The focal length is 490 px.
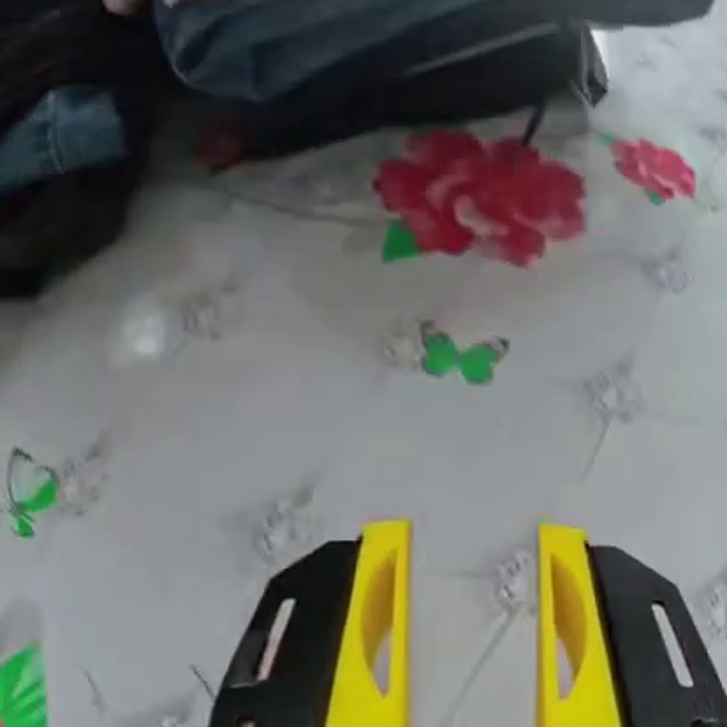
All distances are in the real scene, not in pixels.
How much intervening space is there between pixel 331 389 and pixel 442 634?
12.7cm

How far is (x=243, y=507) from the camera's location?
218 millimetres

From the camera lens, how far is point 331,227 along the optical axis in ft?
0.986

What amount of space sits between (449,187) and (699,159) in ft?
0.762

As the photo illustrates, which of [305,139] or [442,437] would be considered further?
[305,139]

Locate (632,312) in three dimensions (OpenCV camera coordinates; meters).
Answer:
(0.156, -0.039, 0.271)

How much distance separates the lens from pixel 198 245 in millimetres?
296

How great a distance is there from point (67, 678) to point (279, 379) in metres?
0.173

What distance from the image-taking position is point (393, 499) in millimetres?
220

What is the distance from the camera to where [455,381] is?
24.9cm

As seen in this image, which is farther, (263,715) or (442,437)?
(442,437)

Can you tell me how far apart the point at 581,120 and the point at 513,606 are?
14.64 inches

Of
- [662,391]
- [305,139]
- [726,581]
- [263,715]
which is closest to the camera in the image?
[263,715]

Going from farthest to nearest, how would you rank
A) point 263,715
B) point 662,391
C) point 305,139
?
point 305,139, point 662,391, point 263,715

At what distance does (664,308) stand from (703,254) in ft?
0.235

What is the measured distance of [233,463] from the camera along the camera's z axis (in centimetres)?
22.9

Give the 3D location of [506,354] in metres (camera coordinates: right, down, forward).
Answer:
(0.073, -0.007, 0.256)

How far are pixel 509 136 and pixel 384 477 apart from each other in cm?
26.9

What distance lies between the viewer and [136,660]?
18.4 cm

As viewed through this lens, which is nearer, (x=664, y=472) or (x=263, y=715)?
(x=263, y=715)

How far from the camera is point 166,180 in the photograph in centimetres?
32.7

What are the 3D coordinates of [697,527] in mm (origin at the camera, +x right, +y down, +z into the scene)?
(172, 76, 206)

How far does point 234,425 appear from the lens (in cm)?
23.8
